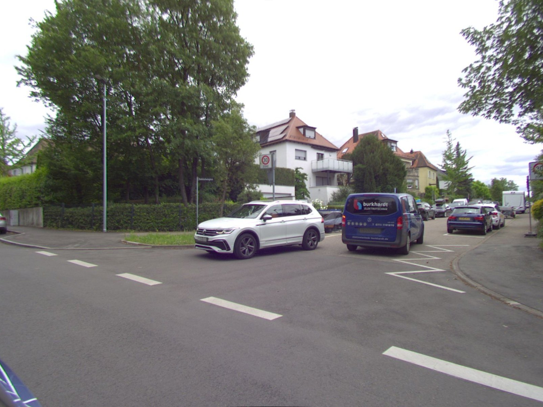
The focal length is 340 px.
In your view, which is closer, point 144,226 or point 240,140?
point 240,140

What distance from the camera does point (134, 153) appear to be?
20.3 m

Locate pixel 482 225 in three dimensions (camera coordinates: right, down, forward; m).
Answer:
(10.01, 0.99, 16.04)

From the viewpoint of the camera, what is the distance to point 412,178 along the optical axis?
5279cm

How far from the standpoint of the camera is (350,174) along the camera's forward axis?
4237 cm

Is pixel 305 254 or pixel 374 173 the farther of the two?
pixel 374 173

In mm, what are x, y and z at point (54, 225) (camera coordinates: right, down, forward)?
(-13003, 1280, 20252)

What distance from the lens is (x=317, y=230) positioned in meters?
11.6

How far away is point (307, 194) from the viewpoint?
36849mm

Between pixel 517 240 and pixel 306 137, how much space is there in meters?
30.2

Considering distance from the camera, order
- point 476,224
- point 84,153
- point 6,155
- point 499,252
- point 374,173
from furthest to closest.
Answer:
point 6,155
point 374,173
point 84,153
point 476,224
point 499,252

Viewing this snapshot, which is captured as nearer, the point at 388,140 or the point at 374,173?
the point at 374,173

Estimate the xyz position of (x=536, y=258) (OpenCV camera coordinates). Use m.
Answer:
(6.96, 1.41, 8.89)

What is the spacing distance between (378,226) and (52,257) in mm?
9533

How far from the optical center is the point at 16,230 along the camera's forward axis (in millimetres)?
20724

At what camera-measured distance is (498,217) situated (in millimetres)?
19104

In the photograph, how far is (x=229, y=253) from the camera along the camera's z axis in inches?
358

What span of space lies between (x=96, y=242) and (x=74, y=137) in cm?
960

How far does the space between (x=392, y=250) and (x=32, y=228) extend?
22436 mm

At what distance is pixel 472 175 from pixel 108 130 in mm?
64248

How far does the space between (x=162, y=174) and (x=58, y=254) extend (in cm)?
1506

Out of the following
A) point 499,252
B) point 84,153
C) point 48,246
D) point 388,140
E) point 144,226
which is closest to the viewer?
point 499,252

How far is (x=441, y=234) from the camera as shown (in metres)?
17.0
